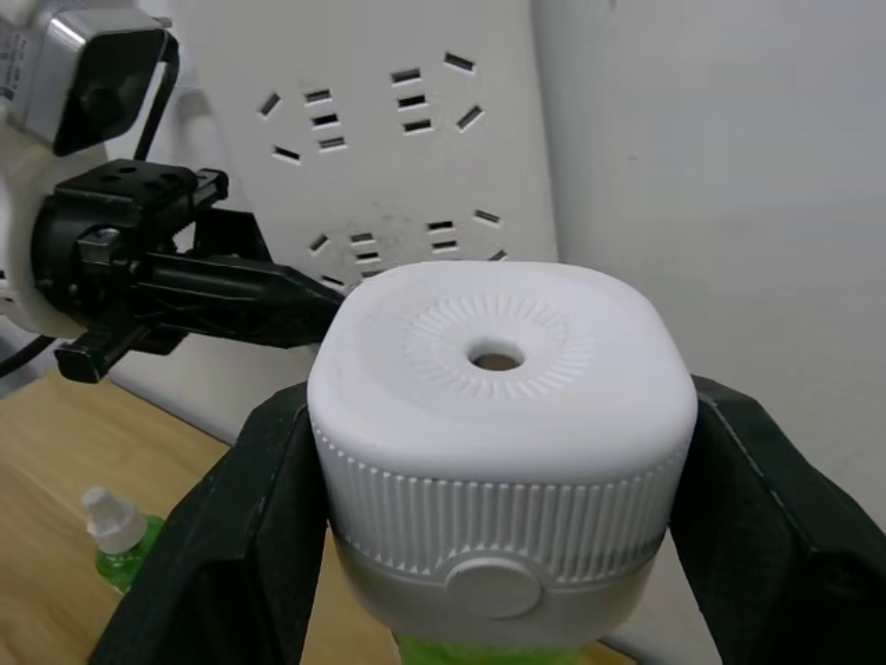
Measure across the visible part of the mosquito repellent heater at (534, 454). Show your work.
Physical size ~ 4.9 cm
Endpoints: (317, 449), (685, 458)
Apparent size = sqrt((685 - 317)**2 + (458 - 449)**2) = 368 px
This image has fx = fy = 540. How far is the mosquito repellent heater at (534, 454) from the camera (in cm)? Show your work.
Distance from the camera = focal length * physical size / apparent size = 540 * 4.9 / 368 = 7.2 cm
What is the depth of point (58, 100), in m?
0.15
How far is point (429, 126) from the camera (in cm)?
14.5
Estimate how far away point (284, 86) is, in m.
0.14
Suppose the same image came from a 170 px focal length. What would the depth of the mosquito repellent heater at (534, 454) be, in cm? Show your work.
Distance from the camera = focal length * physical size / apparent size = 170 * 4.9 / 368 = 2.3 cm
